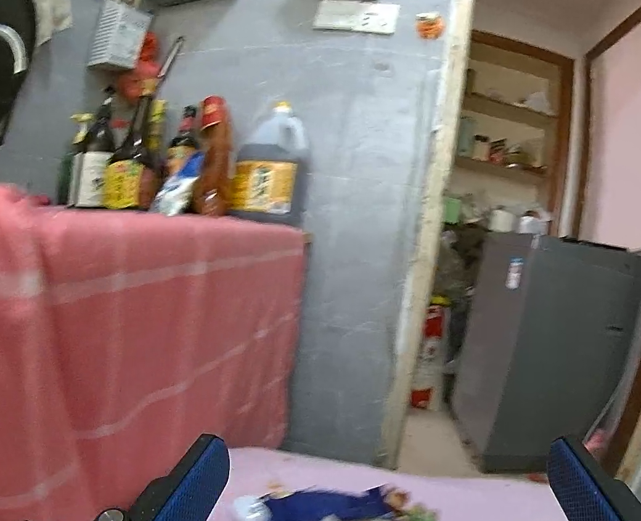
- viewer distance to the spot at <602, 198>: 1394 mm
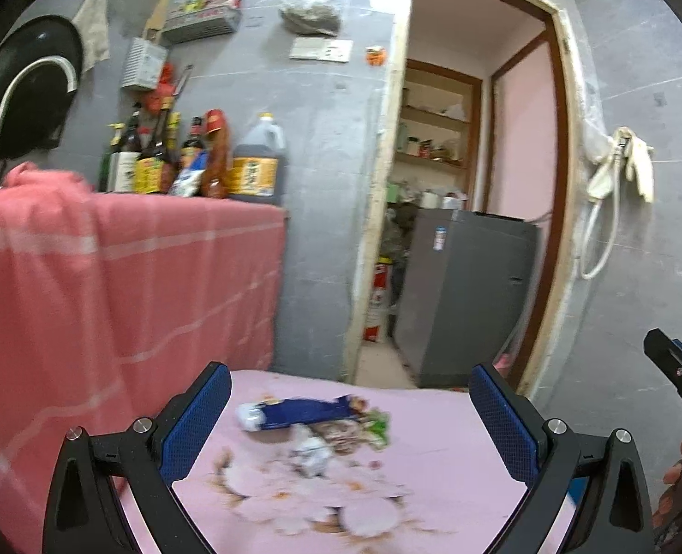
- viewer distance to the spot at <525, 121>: 1217 mm
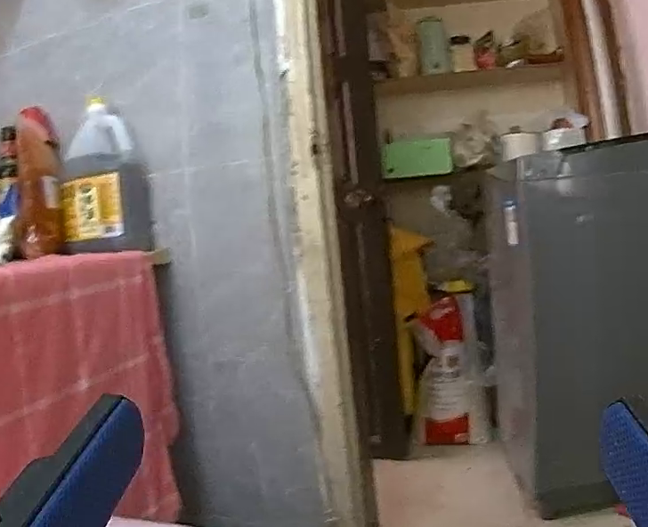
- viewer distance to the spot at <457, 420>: 1643 mm
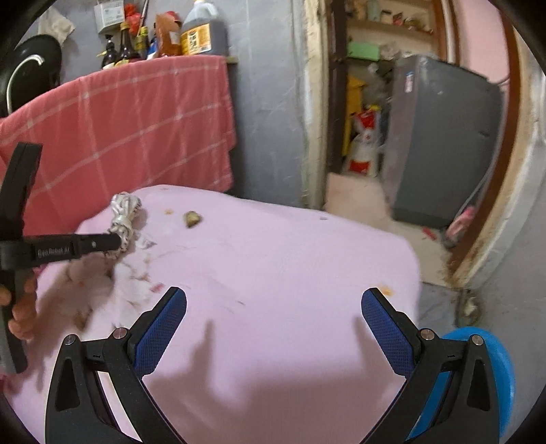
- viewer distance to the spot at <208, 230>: 233 mm
